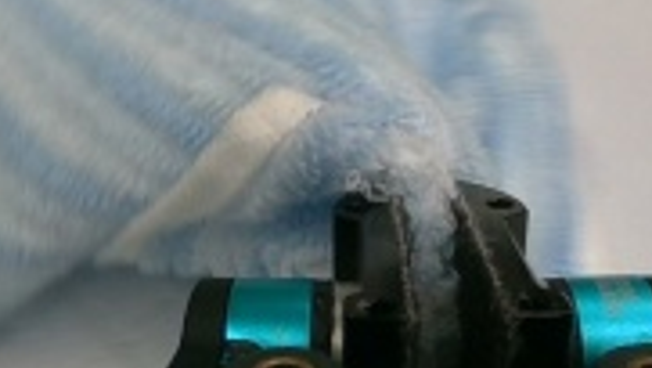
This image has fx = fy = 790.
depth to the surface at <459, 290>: 0.091m.
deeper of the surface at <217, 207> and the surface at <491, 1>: The surface at <491, 1>.
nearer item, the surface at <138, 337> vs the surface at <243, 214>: The surface at <243, 214>.
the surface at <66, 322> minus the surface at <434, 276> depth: 0.074m.
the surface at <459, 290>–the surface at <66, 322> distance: 0.105m.
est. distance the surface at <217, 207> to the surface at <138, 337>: 0.054m.
